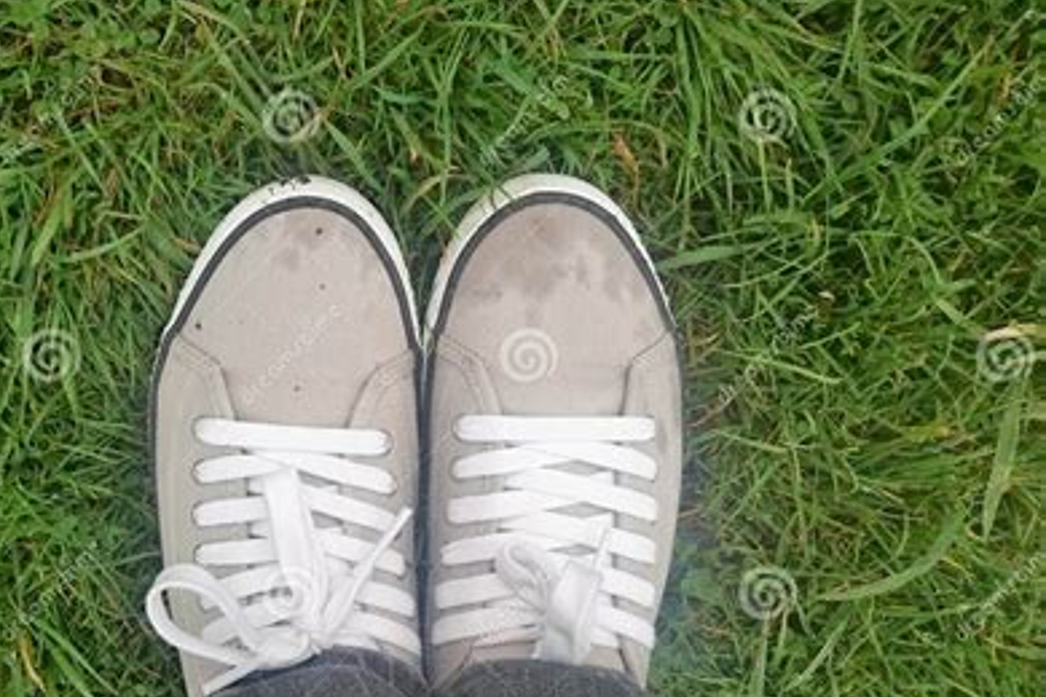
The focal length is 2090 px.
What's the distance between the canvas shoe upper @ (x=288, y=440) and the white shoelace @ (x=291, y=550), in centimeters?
4.7 cm
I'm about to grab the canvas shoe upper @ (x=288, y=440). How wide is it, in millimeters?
109 mm
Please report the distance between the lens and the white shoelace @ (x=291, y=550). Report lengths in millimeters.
853 mm
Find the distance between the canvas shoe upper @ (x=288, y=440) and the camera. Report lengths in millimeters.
866 mm
